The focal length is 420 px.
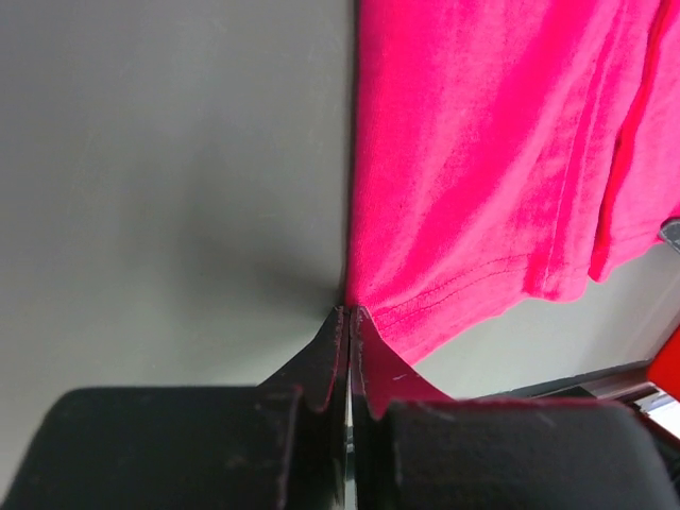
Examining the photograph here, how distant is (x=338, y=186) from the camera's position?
0.406 feet

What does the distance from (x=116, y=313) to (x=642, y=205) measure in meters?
0.261

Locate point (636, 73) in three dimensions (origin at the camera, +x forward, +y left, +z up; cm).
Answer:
(17.4, -12.4, 7.7)

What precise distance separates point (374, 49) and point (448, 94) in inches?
1.24

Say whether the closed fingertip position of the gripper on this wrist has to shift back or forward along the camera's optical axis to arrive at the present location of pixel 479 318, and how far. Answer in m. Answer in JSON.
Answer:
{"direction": "forward", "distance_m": 0.057}

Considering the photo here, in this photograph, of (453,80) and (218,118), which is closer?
(218,118)

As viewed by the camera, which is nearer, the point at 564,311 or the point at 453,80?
the point at 453,80

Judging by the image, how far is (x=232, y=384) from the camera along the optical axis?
0.469 feet

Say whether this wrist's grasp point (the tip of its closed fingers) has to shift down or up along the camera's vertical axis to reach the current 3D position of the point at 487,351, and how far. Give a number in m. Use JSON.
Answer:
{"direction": "down", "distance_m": 0.035}

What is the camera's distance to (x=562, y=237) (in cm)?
20.5

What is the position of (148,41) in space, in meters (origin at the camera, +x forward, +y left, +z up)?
(0.083, 0.040, 0.043)

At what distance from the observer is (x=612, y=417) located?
3.2 centimetres

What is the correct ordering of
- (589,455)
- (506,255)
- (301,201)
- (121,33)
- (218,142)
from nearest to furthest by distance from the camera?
(589,455)
(121,33)
(218,142)
(301,201)
(506,255)

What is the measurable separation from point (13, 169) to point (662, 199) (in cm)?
30.0

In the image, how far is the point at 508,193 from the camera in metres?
0.167

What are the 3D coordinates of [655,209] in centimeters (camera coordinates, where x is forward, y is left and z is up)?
(24.2, -18.3, 2.7)

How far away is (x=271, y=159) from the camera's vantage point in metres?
0.109

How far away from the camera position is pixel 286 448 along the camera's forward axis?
35mm

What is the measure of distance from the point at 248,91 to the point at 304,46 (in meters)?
0.017

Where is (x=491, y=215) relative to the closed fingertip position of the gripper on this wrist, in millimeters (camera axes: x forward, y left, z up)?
(18, -58, 36)

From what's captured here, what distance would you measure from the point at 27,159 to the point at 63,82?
1.7cm

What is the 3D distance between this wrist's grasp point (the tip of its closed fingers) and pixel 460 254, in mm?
54

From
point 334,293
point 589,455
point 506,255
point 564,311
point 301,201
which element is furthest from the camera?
point 564,311

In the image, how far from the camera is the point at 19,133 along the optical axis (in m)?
0.080

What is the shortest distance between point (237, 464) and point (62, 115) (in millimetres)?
83

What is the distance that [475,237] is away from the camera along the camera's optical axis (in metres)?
0.170
